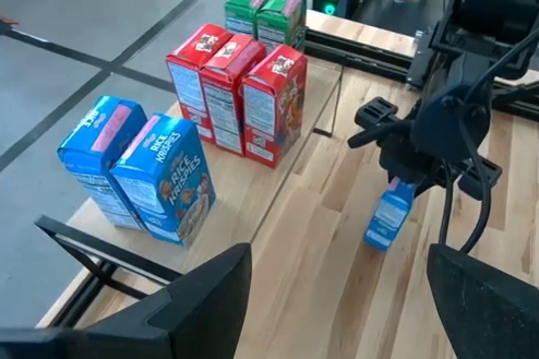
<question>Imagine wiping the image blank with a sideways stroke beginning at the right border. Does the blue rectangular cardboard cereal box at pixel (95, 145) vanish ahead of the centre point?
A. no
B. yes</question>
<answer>A</answer>
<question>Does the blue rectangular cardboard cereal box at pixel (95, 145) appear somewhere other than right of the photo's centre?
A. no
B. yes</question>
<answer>B</answer>
